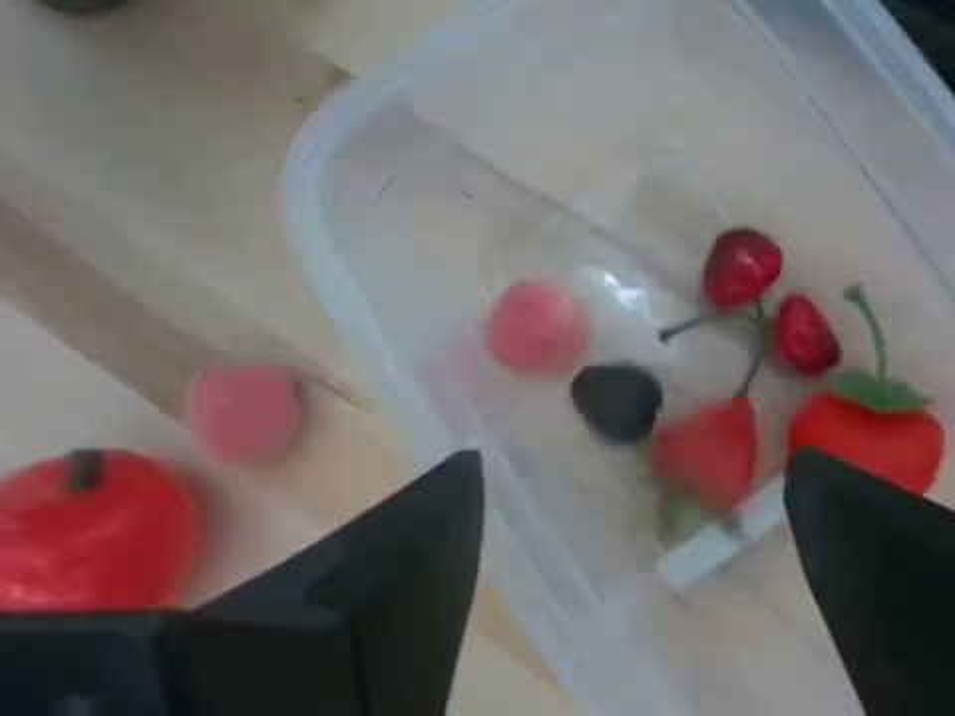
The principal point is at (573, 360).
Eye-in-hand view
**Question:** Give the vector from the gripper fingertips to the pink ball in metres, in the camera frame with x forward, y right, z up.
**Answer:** (0.097, -0.022, 0.031)

